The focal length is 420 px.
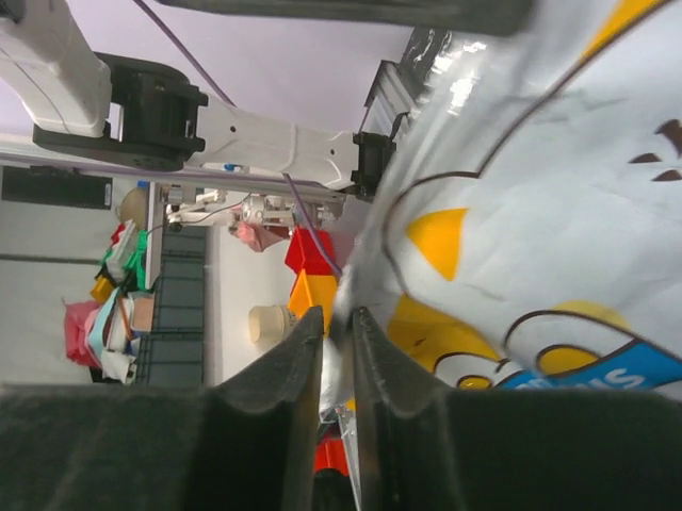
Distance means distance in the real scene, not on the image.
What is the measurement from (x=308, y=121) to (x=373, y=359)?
80.7 centimetres

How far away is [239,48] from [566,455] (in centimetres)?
79.8

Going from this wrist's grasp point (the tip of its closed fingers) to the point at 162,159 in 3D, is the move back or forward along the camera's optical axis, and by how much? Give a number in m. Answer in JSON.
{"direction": "forward", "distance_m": 0.247}

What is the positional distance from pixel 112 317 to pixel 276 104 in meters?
2.224

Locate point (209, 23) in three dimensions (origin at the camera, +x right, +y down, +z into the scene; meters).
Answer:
(-0.213, -0.381, 0.668)

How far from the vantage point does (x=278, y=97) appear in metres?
0.788

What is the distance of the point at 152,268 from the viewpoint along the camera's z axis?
1069 millimetres

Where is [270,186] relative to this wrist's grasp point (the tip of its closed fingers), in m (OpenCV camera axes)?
(-0.154, -0.178, 0.759)

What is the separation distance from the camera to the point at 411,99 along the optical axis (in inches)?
27.03

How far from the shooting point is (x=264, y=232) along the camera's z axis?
1.526m

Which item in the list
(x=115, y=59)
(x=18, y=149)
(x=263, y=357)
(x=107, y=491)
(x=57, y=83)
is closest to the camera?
(x=107, y=491)

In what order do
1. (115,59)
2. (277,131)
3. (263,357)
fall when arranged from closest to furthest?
(263,357) → (115,59) → (277,131)

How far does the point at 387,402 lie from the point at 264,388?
0.024 meters

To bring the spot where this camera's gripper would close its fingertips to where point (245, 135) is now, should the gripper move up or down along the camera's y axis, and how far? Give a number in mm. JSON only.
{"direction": "up", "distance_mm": 151}

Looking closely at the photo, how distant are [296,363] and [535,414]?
6.5 cm

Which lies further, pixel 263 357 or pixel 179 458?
pixel 263 357

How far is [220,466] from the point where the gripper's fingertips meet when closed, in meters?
0.106

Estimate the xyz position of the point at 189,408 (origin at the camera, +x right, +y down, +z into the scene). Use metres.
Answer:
(-0.013, 0.013, 0.035)

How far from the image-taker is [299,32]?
0.709 m

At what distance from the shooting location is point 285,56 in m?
0.735

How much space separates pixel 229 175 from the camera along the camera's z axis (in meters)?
0.859

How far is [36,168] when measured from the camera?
748 millimetres

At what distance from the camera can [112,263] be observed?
109.00 inches

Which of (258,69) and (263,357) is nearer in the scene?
(263,357)

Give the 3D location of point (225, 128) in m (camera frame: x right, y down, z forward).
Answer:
(-0.120, -0.136, 0.429)

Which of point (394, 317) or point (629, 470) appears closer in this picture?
point (629, 470)

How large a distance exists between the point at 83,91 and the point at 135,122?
0.229 ft
